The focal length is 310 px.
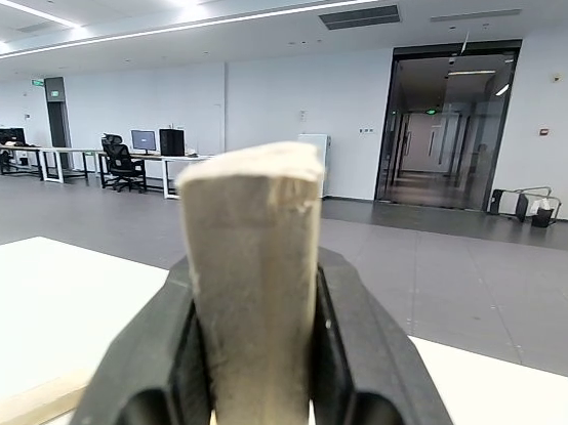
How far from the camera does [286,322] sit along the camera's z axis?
0.062 m

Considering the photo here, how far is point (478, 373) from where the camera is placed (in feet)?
1.199

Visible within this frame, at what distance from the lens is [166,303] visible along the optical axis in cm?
6.3

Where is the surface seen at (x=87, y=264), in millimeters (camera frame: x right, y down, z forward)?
(-390, 104, 592)

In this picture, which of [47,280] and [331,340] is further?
[47,280]

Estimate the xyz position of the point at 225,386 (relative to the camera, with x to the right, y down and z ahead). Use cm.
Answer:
(-1.3, 3.9, 6.6)

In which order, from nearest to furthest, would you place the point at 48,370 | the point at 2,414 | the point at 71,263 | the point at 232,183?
1. the point at 232,183
2. the point at 2,414
3. the point at 48,370
4. the point at 71,263

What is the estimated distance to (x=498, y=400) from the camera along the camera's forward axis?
0.323 m

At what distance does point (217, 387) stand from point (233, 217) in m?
0.040

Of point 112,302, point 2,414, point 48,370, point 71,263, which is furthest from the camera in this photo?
point 71,263

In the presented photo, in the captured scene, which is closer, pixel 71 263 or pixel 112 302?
pixel 112 302

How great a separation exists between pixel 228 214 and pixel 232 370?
0.035 meters

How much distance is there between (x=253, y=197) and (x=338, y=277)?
3.1 cm

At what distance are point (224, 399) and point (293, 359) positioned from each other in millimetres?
19

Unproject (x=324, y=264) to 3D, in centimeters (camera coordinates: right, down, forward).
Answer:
(1.0, 1.3, 7.7)

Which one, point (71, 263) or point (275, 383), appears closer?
point (275, 383)

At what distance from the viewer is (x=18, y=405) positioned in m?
0.245

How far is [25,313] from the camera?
41.2 cm

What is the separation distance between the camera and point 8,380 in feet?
0.955

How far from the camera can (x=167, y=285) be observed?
6.9 cm

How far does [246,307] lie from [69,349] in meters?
0.406

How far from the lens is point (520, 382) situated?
1.156 feet
